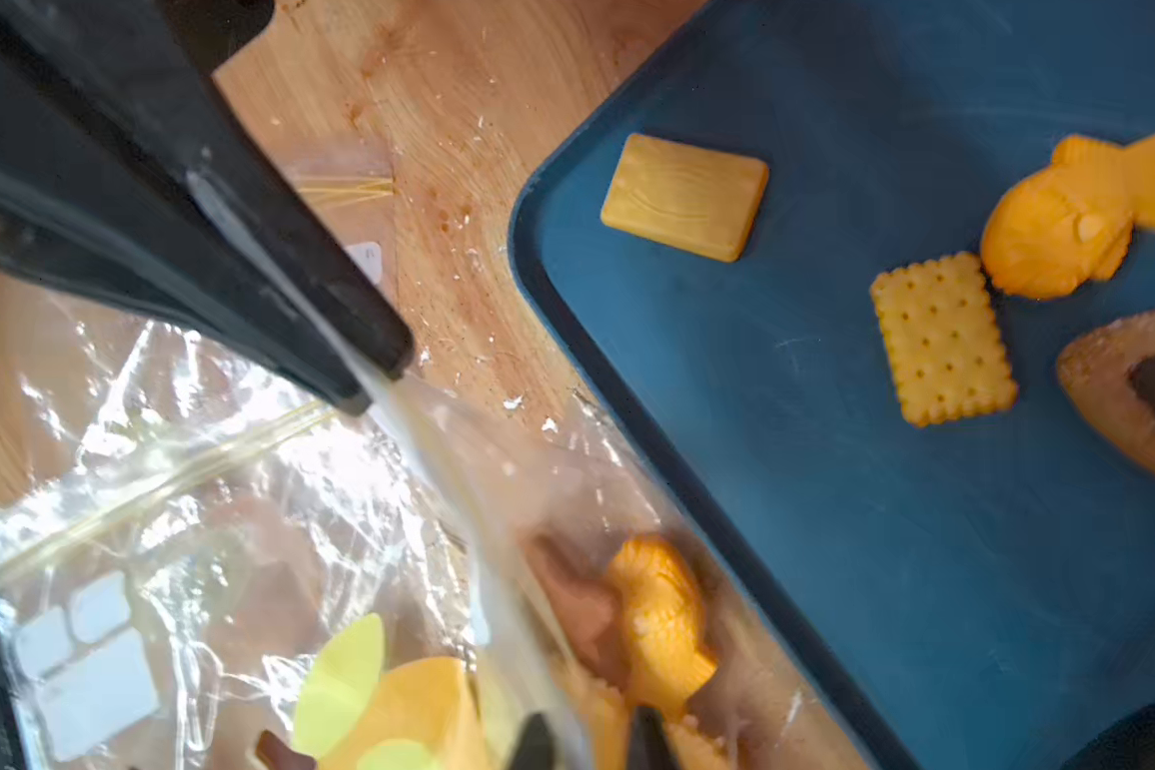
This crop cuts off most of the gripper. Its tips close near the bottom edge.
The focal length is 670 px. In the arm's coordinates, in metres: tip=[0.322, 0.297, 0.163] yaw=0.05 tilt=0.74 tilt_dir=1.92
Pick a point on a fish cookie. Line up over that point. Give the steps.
Fish cookie: pixel (654, 610)
Going straight down, the gripper lands at: (701, 626)
Gap right in the image: about -0.015 m
Gap up in the image: about 0.005 m
Image right, in the arm's axes = (cos(yaw), sin(yaw)) = (cos(0.05), sin(0.05)) = (0.999, 0.050)
Image up, in the arm's axes = (-sin(yaw), cos(yaw)) = (-0.050, 0.999)
Move = gap right * image right + gap up * image up = -0.015 * (0.999, 0.050) + 0.005 * (-0.050, 0.999) = (-0.015, 0.004) m
Target = tip + move = (0.322, 0.297) + (-0.015, 0.004) = (0.307, 0.301) m
Distance to move = sqrt((-0.015)^2 + 0.004^2) = 0.016 m
Lined up before moving (within 0.02 m)? 0.016 < 0.02, so yes
